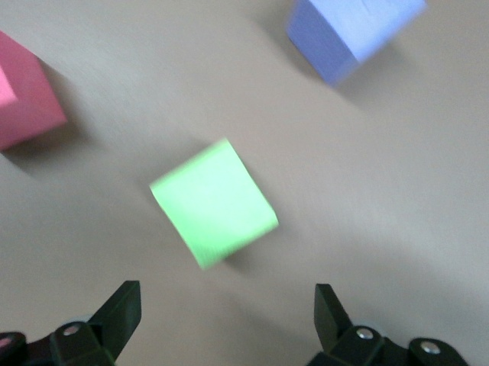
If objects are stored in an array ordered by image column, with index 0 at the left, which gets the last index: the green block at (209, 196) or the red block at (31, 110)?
The green block.

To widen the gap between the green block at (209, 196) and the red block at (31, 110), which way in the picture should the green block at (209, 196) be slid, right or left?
Right.

